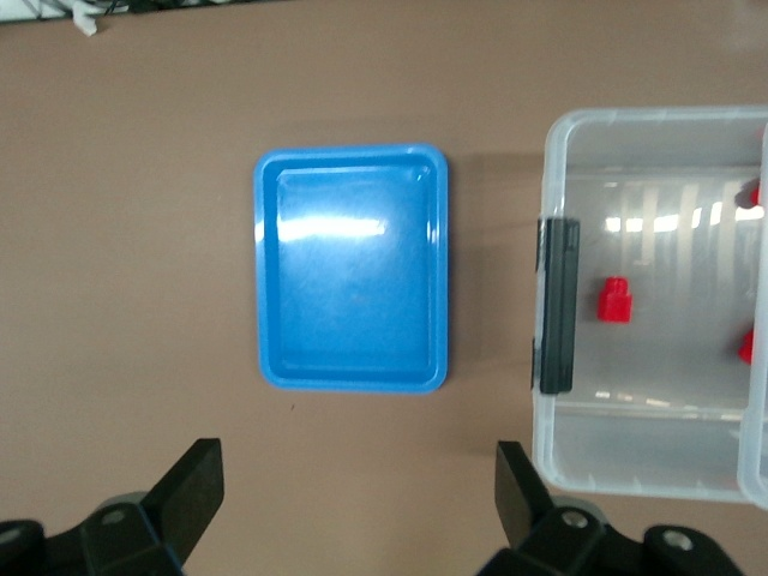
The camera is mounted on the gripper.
Q: Measure the width of the blue tray at <351, 222> from the image. (Unit: inches) Tell me briefly.
A: About 10 inches across.
Q: Give an estimate of the distance between the blue tray at <351, 222> and the red block at <615, 306>. (Unit: inches) Tell me briefly.
A: Looks like 14 inches.
Q: What is the depth value of the blue tray at <351, 222> (inches)? Answer in a sentence.
A: Its depth is about 26 inches.
